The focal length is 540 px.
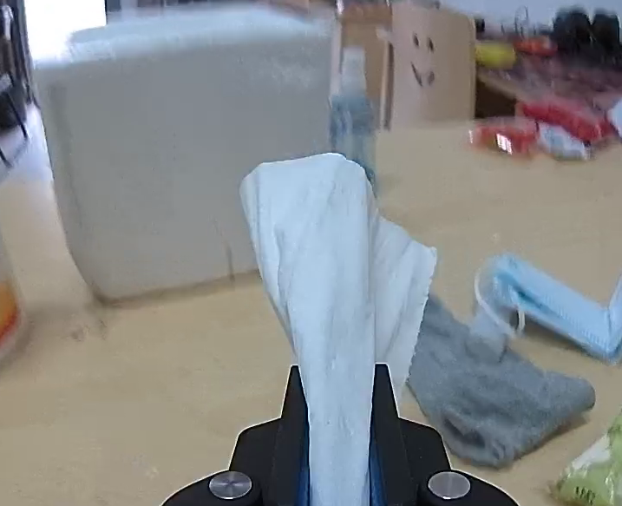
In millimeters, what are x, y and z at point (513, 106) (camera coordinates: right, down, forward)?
(387, -280, 945)

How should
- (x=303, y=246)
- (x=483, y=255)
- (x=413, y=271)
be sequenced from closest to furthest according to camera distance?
(x=303, y=246), (x=413, y=271), (x=483, y=255)

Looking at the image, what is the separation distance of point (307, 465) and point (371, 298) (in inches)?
1.93

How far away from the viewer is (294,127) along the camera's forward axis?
317mm

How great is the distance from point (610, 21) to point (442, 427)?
50.16 inches

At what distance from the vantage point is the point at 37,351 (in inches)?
11.60

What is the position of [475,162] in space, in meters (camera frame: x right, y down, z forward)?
(0.175, -0.096, 0.545)

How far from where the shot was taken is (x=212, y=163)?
0.308m

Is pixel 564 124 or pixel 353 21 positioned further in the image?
pixel 353 21

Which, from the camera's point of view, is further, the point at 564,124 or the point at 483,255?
the point at 564,124

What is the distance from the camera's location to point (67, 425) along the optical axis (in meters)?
0.250

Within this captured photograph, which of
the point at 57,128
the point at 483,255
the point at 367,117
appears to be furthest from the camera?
the point at 367,117

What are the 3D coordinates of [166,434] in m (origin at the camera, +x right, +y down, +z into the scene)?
(-0.073, 0.091, 0.251)

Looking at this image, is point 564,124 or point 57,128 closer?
point 57,128

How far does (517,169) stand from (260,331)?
35.9 cm

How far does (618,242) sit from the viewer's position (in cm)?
41.0

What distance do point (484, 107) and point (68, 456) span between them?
1015 millimetres

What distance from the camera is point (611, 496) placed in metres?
0.185

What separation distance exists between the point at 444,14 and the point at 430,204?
698mm

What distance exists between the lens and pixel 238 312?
0.334 metres

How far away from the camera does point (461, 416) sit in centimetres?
24.0

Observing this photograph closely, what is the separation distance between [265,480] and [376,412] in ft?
0.092

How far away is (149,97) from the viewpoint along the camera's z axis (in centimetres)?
27.4
